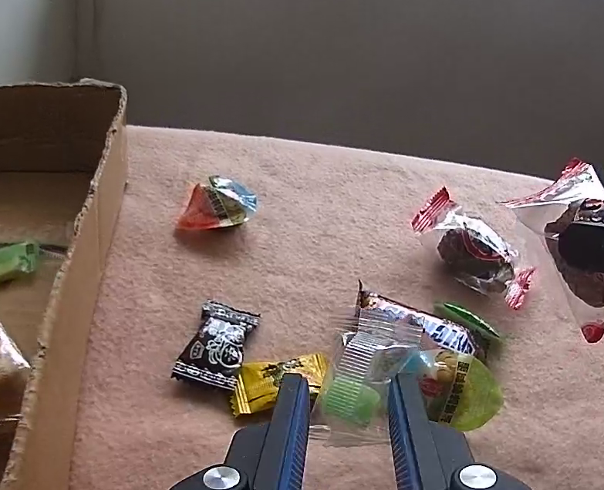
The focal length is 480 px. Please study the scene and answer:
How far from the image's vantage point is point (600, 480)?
0.591 ft

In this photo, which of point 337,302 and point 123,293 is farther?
point 337,302

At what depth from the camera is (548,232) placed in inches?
6.93

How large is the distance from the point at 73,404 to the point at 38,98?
0.646 ft

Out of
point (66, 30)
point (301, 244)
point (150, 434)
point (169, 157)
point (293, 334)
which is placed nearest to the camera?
point (150, 434)

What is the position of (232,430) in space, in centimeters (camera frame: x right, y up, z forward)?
(-3.0, -7.6, 18.5)

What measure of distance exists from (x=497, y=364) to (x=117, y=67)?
2.427 ft

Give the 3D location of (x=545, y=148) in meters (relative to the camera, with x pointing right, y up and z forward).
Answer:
(0.499, 0.207, 0.879)

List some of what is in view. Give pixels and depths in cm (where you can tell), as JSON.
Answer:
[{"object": "green packet", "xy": [8, 259], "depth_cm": 21.9}, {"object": "green round pack", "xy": [463, 382], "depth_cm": 19.6}, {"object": "red-blue candy", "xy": [216, 205], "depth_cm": 26.8}, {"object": "cardboard box", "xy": [81, 293]}, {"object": "black packet", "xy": [216, 347], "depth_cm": 20.5}, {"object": "green candy", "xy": [351, 397], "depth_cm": 12.0}]

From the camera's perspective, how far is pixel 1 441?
147 millimetres

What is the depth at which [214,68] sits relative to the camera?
738 mm

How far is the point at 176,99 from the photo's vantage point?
30.30 inches

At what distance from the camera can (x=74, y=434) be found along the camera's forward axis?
0.543 feet

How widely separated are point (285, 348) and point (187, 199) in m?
0.123

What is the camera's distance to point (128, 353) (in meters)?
0.204

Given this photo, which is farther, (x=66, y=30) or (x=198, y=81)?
(x=198, y=81)

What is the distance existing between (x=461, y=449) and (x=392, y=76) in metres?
0.763

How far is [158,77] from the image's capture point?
2.436 feet
